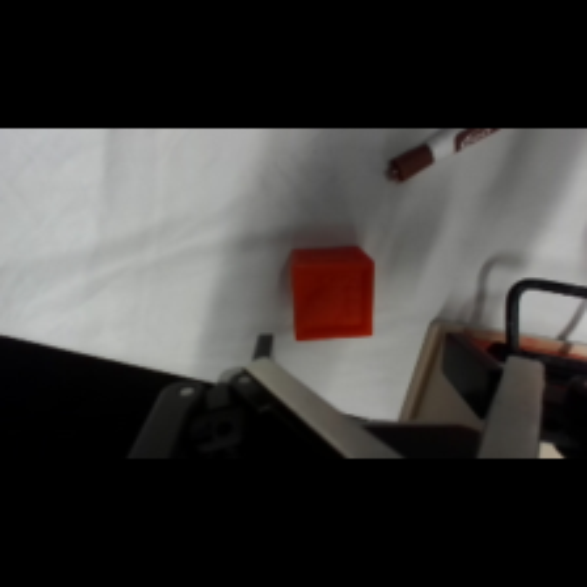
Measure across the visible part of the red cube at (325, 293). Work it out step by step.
Physical size ≈ 5.6 cm
Endpoints: (292, 293), (373, 293)
Apparent size = 373 - 292 = 81 px
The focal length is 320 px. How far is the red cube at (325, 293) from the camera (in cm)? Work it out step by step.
Depth = focal length × physical size / apparent size = 320 × 5.6 / 81 = 22.1 cm
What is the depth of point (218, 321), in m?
0.275
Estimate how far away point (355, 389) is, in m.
0.301
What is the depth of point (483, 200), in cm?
24.6
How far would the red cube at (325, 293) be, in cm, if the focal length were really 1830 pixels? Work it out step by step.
Depth = focal length × physical size / apparent size = 1830 × 5.6 / 81 = 126.5 cm
